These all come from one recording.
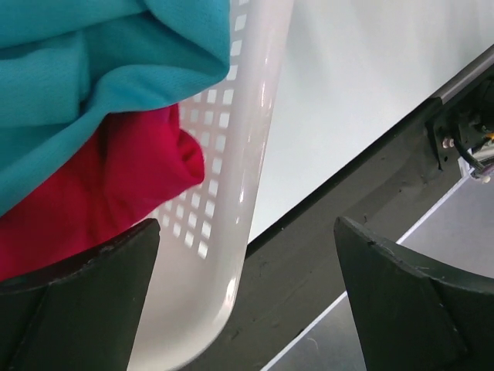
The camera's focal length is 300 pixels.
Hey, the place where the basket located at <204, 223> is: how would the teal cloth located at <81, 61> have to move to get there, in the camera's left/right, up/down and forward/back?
Right 4.4 centimetres, then down 6.7 centimetres, then forward 2.9 centimetres.
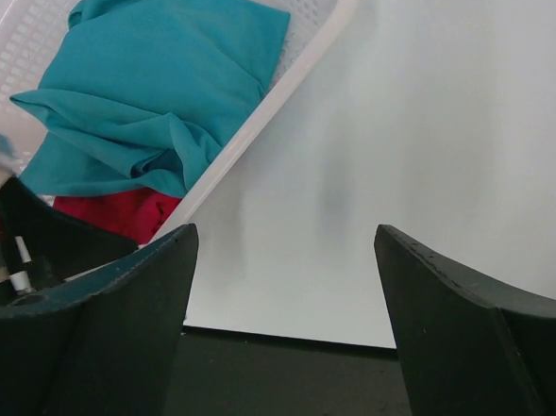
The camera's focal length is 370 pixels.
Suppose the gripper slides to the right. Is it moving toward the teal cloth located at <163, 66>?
Nope.
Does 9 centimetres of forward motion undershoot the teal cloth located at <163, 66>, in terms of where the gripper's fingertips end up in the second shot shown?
Yep.
